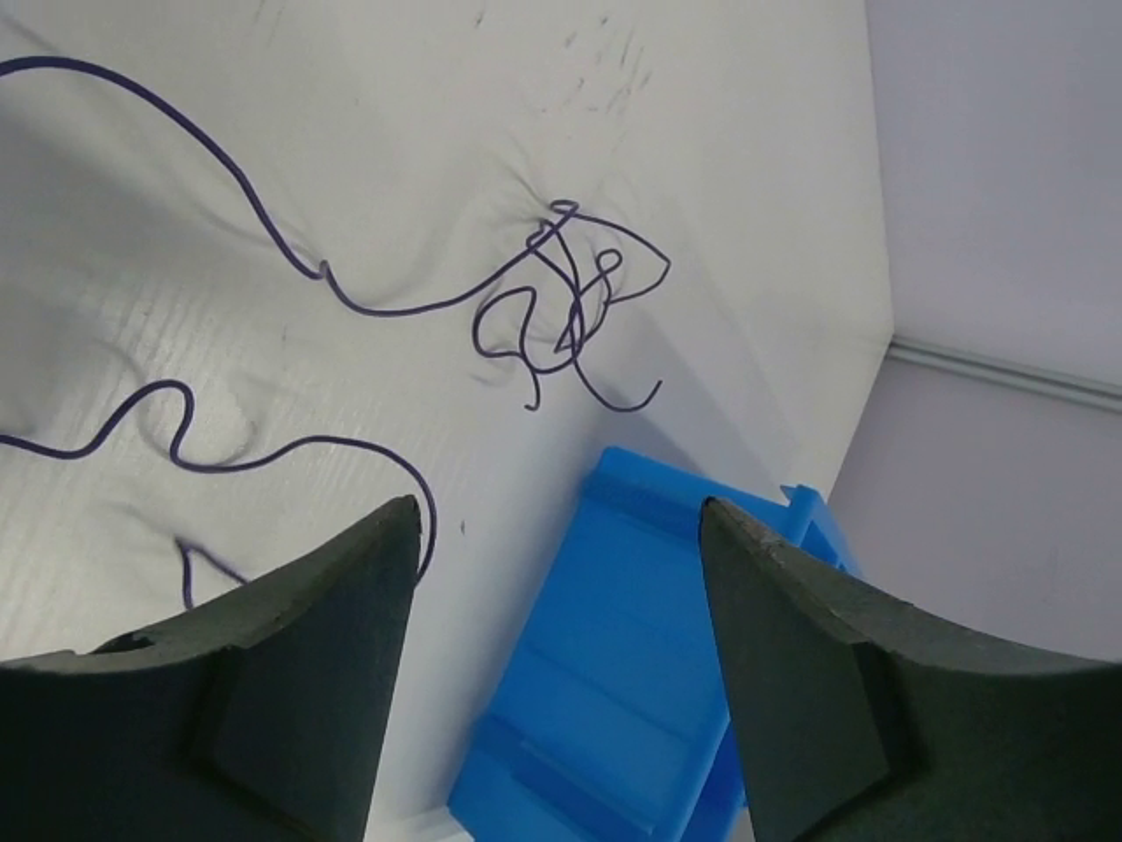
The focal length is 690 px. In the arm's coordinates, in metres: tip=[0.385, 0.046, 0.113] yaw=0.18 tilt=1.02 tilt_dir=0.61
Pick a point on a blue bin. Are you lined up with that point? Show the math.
Blue bin: at (602, 741)
Where the gripper would land, going straight down: (278, 397)
Error right in the picture ≈ 0.079 m
Error up in the picture ≈ -0.193 m
Picture right, in the arm's axes = (cos(yaw), sin(yaw)) = (cos(0.18), sin(0.18)) = (0.984, 0.179)
Picture up, in the arm's axes = (-sin(yaw), cos(yaw)) = (-0.179, 0.984)
Move = error right × picture right + error up × picture up = 0.079 × (0.984, 0.179) + (-0.193) × (-0.179, 0.984) = (0.112, -0.176) m
New position = tip + move = (0.385, 0.046) + (0.112, -0.176) = (0.497, -0.130) m
Length of the move = √(0.112² + (-0.176)²) = 0.209 m
Lined up (within 0.02 m)? 0.209 ≥ 0.02, so no
